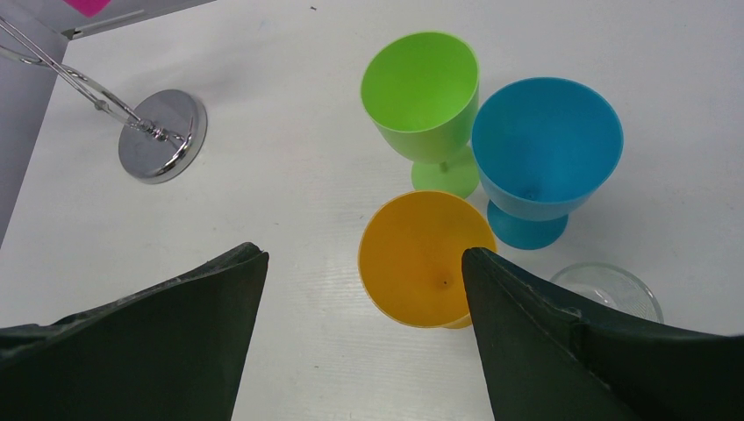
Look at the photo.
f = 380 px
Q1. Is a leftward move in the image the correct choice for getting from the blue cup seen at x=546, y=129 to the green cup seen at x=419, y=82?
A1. yes

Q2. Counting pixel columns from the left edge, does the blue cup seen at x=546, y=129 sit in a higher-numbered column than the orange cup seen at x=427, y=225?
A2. yes

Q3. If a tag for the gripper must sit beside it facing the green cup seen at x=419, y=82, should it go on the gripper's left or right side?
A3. right

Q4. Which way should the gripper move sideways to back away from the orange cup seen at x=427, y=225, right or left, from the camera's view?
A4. left

